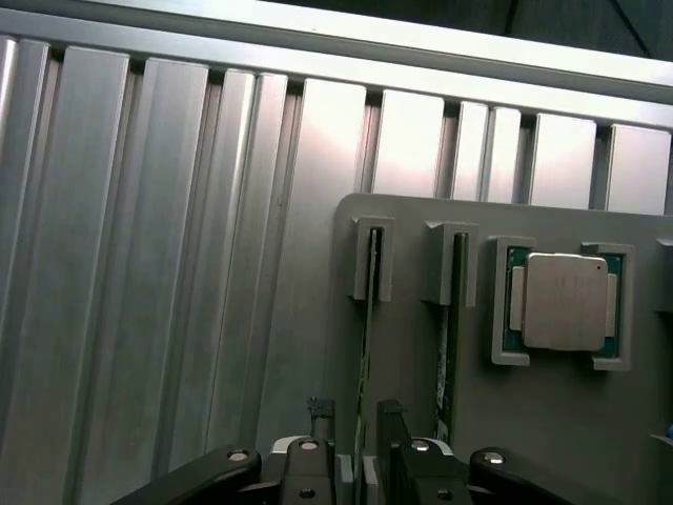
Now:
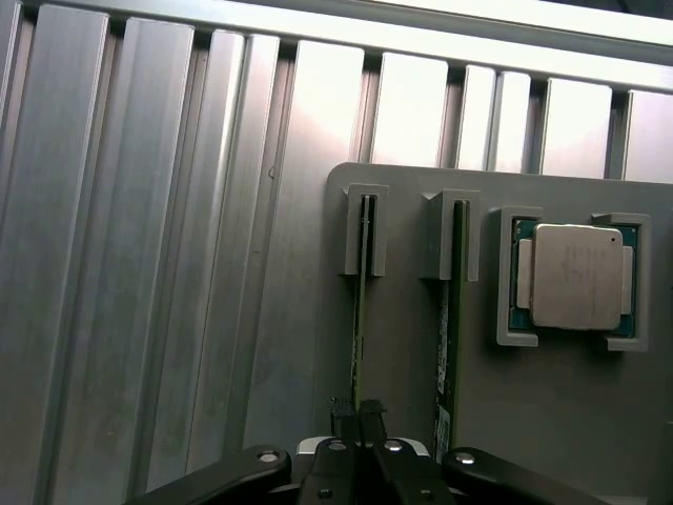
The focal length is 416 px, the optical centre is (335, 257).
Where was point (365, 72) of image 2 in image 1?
[367, 107]
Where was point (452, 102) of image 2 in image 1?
[448, 134]
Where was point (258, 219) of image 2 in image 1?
[268, 245]
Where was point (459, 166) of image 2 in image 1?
[455, 193]
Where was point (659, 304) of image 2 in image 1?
[641, 324]
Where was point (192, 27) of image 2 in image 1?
[207, 67]
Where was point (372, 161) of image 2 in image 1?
[374, 189]
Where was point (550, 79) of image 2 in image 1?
[539, 114]
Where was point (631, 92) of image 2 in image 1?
[614, 126]
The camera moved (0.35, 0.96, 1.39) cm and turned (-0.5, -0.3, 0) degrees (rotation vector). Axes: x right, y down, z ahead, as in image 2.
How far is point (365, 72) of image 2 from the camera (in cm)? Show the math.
Same point in image 1: (367, 107)
Lens distortion: small
With the camera's turn undone = (367, 107) rotated by (0.5, 0.3, 0) degrees = (369, 103)
Parallax in y = 103 − 72 = 31 px
Pixels from centre = 103 − 257 = -154 px
Depth = (focal length × move down − pixels from centre × move ahead) / parallax = (416 × 0.96 − (-154) × 1.39) / 31 = (399.36 − (-214.06)) / 31 = 613.42 / 31 = 19.8 cm
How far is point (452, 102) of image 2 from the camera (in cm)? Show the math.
Same point in image 1: (448, 134)
Lens distortion: small
With the camera's turn undone = (448, 134) rotated by (0.5, 0.3, 0) degrees = (451, 130)
Parallax in y = 130 − 102 = 28 px
Pixels from centre = 130 − 257 = -127 px
Depth = (focal length × move down − pixels from centre × move ahead) / parallax = (416 × 0.96 − (-127) × 1.39) / 28 = (399.36 − (-176.53)) / 28 = 575.89 / 28 = 20.6 cm
